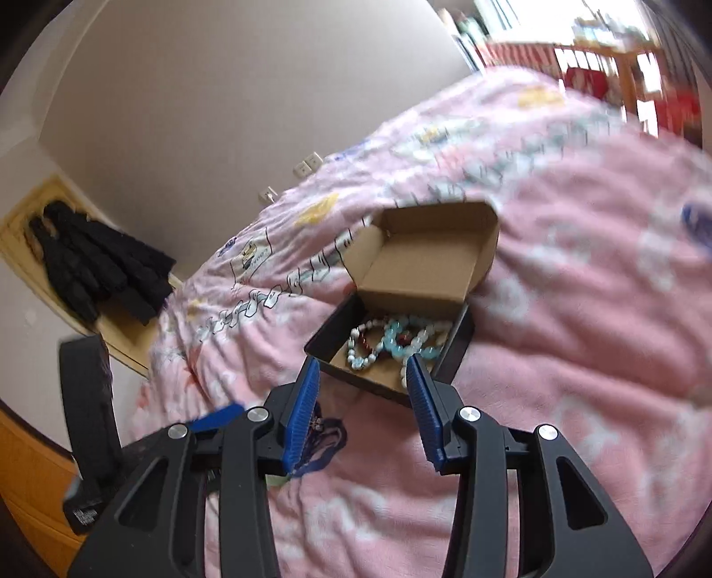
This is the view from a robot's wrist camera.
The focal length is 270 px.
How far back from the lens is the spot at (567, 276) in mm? 196 millimeters
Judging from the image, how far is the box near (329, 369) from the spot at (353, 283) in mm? 143 millimeters
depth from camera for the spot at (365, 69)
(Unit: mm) 1179 millimeters
